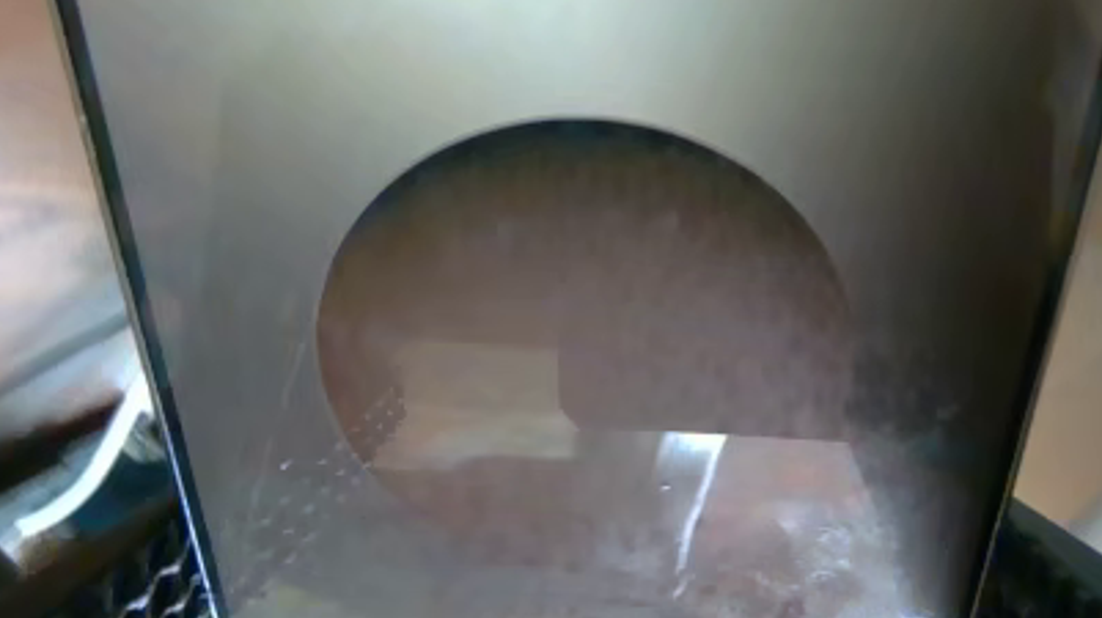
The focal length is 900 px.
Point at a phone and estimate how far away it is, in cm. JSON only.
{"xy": [600, 31], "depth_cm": 6.8}
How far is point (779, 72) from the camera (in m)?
0.068
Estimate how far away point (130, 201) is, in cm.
7.3
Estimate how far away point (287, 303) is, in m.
0.077
